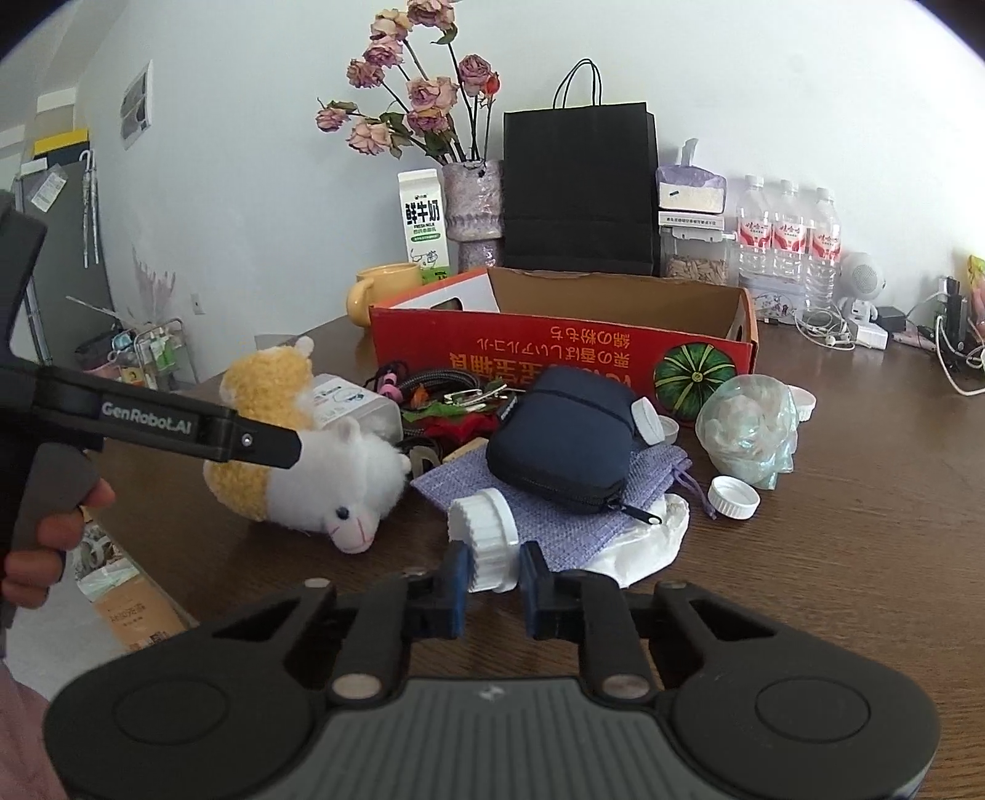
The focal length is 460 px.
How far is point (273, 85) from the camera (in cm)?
86.1
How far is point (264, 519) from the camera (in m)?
0.234
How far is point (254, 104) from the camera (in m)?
0.913
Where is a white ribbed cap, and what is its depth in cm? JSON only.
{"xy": [480, 520], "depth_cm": 14.3}
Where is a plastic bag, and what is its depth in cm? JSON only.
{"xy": [747, 423], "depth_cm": 22.5}
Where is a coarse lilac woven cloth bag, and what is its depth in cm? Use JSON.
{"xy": [569, 540], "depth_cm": 19.7}
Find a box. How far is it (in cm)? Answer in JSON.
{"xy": [490, 323], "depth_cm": 34.8}
